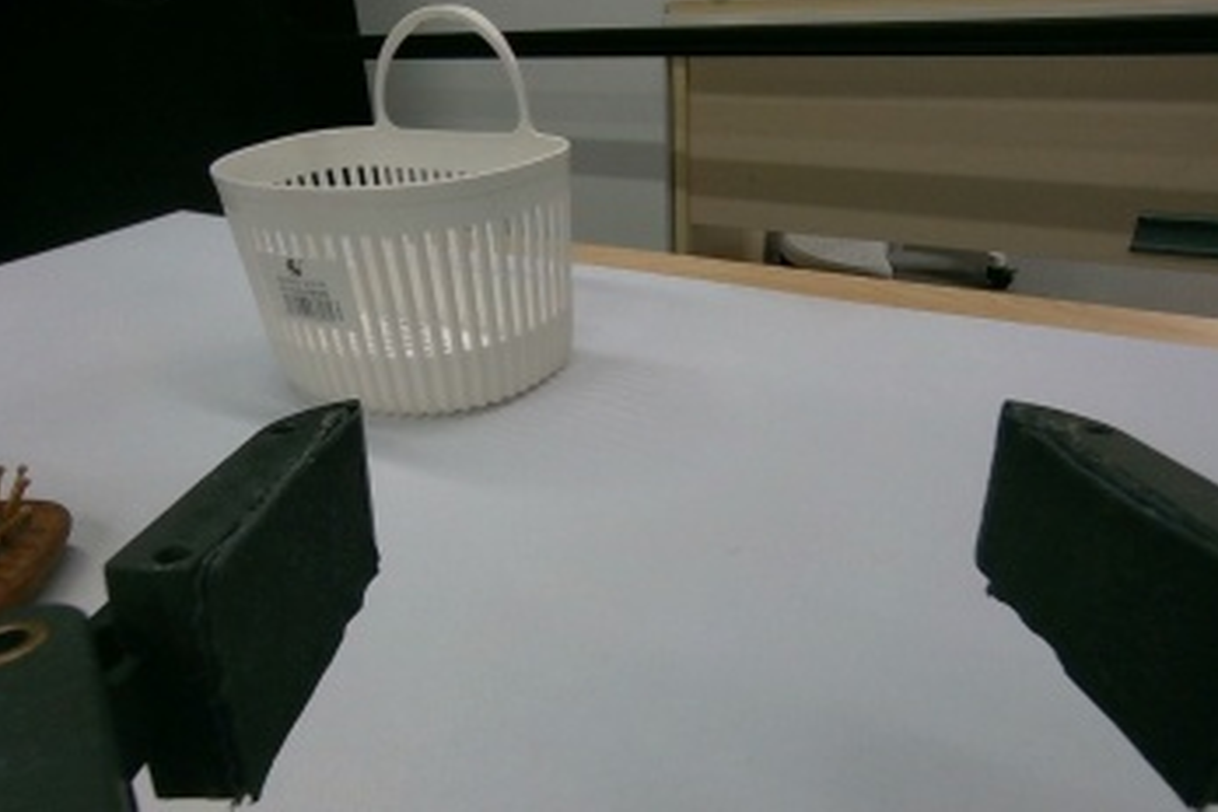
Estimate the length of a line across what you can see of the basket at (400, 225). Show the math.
Actual size ≈ 13.8 cm
Opposite edges: (251, 277), (565, 168)
Apparent size = √((565 − 251)² + (277 − 168)²) = 332 px
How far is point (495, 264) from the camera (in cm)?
30.2
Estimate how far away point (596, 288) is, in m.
0.45
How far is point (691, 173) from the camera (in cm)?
151.4
